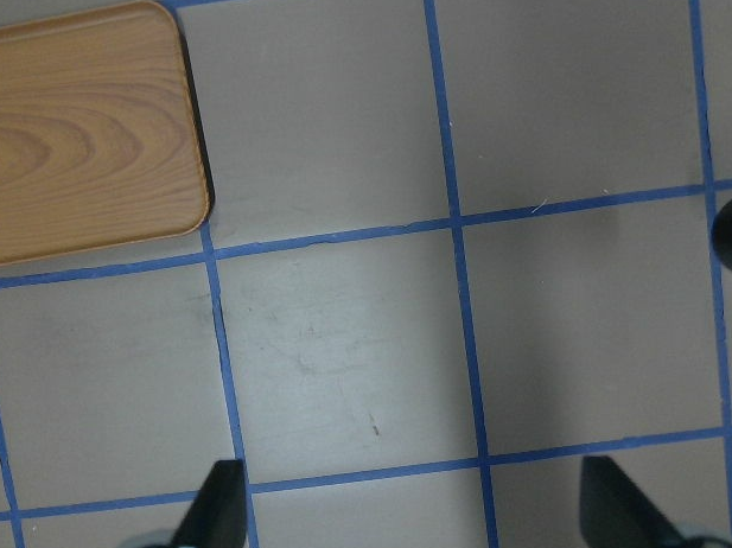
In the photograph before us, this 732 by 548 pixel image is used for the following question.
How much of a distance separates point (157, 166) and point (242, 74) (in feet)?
0.395

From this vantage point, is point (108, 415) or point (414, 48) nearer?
point (414, 48)

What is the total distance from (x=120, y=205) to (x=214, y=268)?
0.355 ft

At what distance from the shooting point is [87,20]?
51.6 cm

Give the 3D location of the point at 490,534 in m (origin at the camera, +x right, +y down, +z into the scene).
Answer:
(0.125, 0.262, 0.553)

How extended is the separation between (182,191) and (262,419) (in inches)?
9.33

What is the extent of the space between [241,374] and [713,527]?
496mm

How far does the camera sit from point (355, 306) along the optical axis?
1.759 ft

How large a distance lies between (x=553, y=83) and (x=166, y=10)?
36.6cm

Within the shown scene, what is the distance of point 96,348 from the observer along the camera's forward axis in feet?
1.796

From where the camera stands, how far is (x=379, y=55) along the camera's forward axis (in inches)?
20.28

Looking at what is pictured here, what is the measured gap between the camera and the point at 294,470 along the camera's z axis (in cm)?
55.2

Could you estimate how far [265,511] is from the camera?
21.94 inches

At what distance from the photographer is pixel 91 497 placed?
1.842ft

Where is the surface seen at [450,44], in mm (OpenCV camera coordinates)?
(79, -215, 512)

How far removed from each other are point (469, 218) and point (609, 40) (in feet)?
0.685

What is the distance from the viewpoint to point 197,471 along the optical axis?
1.822ft

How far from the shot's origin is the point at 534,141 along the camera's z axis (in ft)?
1.699

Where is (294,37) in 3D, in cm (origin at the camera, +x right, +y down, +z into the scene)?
(-6.7, -22.3, 51.6)

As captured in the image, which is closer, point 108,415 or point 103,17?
point 103,17
